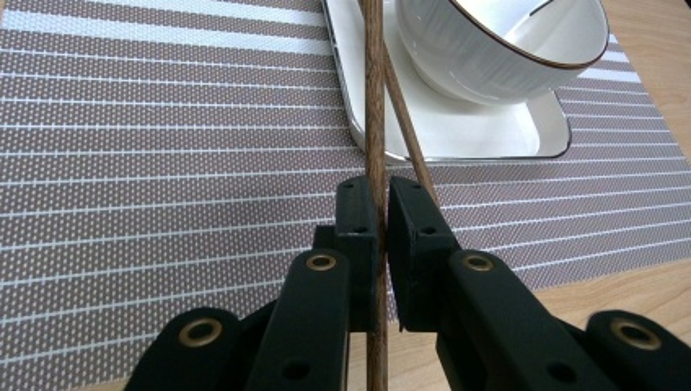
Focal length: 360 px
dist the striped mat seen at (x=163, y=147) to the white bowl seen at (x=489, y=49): 151 mm
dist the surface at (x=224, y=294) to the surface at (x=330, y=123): 101 mm
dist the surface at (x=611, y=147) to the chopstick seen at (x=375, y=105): 244 mm
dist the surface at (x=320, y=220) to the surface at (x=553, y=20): 186 mm
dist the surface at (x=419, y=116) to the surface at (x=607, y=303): 153 mm
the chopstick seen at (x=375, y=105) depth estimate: 106 mm
